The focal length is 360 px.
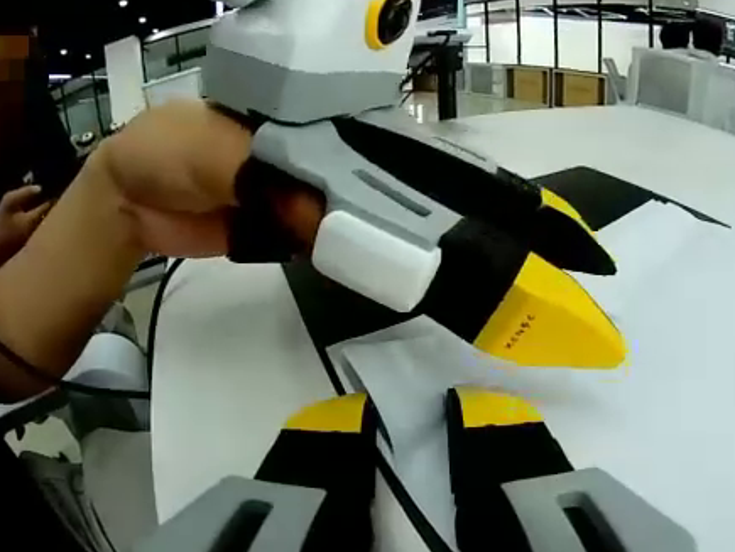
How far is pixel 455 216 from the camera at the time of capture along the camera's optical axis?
0.323 feet

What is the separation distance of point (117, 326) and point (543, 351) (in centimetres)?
42.7

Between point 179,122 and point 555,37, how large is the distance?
6226mm

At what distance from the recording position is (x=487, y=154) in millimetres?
381

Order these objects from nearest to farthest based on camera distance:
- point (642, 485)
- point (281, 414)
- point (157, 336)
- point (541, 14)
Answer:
point (642, 485), point (281, 414), point (157, 336), point (541, 14)

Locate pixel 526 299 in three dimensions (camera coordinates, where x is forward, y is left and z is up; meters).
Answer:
(0.087, -0.041, -0.007)

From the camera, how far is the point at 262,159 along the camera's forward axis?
0.10m

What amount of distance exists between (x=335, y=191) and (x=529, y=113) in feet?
2.25

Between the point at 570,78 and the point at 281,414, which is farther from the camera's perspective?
the point at 570,78

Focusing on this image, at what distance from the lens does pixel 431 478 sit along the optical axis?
9.8 centimetres

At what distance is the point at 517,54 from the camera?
473.1 cm

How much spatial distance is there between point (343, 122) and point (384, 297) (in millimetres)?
71

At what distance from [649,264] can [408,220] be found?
17.5 cm

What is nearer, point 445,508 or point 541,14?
point 445,508

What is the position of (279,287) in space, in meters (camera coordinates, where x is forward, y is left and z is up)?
(0.204, 0.051, -0.007)

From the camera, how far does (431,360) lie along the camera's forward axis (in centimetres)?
13.9

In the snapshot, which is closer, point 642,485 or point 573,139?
point 642,485

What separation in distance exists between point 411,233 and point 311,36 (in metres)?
0.06

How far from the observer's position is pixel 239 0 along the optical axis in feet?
0.27

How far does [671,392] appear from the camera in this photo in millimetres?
96

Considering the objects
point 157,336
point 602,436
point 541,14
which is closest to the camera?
point 602,436

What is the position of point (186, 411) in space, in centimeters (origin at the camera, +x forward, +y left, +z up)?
(13.3, 7.9, -6.0)

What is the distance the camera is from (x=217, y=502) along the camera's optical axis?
0.05m
